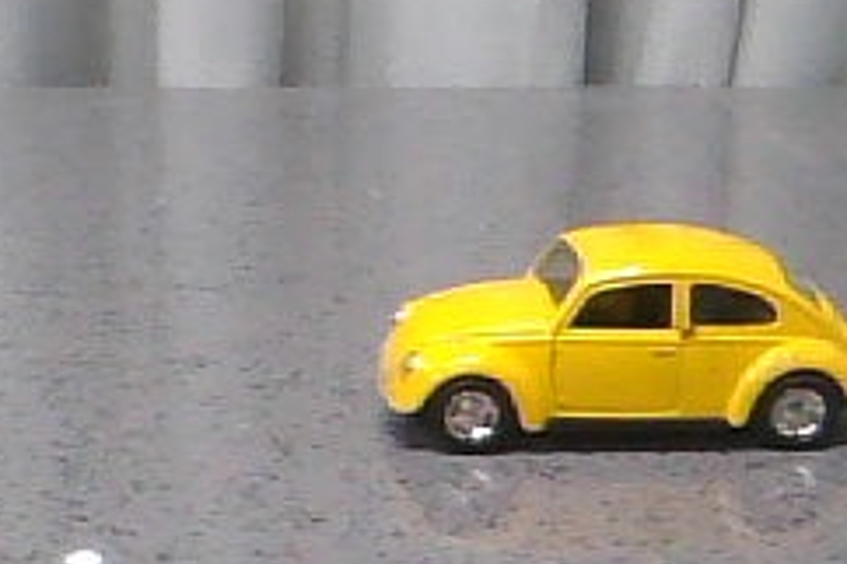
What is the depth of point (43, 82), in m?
0.782
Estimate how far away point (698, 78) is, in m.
0.750
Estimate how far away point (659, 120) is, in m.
0.754
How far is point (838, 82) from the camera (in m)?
0.766
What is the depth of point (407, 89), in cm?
76.9
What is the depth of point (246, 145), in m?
0.762
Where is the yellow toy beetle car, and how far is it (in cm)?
(649, 317), 35.4 cm
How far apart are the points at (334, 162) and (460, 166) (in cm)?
9.5
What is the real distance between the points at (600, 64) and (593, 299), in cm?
46.7
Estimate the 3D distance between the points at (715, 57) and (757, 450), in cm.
44.1
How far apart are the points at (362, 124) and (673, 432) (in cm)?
47.0
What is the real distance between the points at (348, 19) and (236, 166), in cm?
9.8
